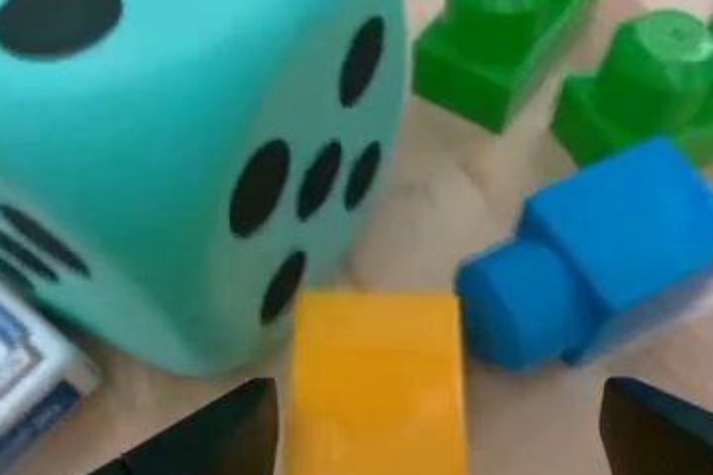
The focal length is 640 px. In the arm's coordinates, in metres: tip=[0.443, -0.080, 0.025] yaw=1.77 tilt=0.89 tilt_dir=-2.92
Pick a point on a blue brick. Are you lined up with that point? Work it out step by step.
Blue brick: at (607, 250)
Going straight down, the gripper lands at: (450, 415)
Offset right in the picture ≈ 0.034 m
Offset up in the picture ≈ 0.035 m
Picture right, in the arm's axes = (cos(yaw), sin(yaw)) = (cos(1.77), sin(1.77)) = (-0.198, 0.980)
Picture up, in the arm's axes = (-sin(yaw), cos(yaw)) = (-0.980, -0.198)
Move = offset right × picture right + offset up × picture up = 0.034 × (-0.198, 0.980) + 0.035 × (-0.980, -0.198) = (-0.041, 0.026) m
Goal = tip + move = (0.443, -0.080) + (-0.041, 0.026) = (0.402, -0.054) m
Distance to move = √((-0.041)² + 0.026²) = 0.049 m
Lined up (within 0.02 m)? 0.049 ≥ 0.02, so no
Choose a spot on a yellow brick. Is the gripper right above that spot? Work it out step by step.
Yellow brick: at (373, 410)
Going straight down, the gripper lands at: (450, 415)
Offset right in the picture ≈ -0.013 m
Offset up in the picture ≈ 0.001 m
Picture right, in the arm's axes = (cos(yaw), sin(yaw)) = (cos(1.77), sin(1.77)) = (-0.198, 0.980)
Picture up, in the arm's axes = (-sin(yaw), cos(yaw)) = (-0.980, -0.198)
Move = offset right × picture right + offset up × picture up = -0.013 × (-0.198, 0.980) + 0.001 × (-0.980, -0.198) = (0.002, -0.013) m
Goal = tip + move = (0.443, -0.080) + (0.002, -0.013) = (0.445, -0.093) m
Distance to move = √(0.002² + (-0.013)²) = 0.013 m
Lined up (within 0.02 m)? 0.013 < 0.02, so yes
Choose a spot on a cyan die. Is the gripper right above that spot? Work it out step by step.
Cyan die: at (121, 123)
Going straight down, the gripper lands at: (450, 415)
Offset right in the picture ≈ -0.043 m
Offset up in the picture ≈ 0.022 m
Picture right, in the arm's axes = (cos(yaw), sin(yaw)) = (cos(1.77), sin(1.77)) = (-0.198, 0.980)
Picture up, in the arm's axes = (-sin(yaw), cos(yaw)) = (-0.980, -0.198)
Move = offset right × picture right + offset up × picture up = -0.043 × (-0.198, 0.980) + 0.022 × (-0.980, -0.198) = (-0.013, -0.046) m
Goal = tip + move = (0.443, -0.080) + (-0.013, -0.046) = (0.430, -0.126) m
Distance to move = √((-0.013)² + (-0.046)²) = 0.048 m
Lined up (within 0.02 m)? 0.048 ≥ 0.02, so no
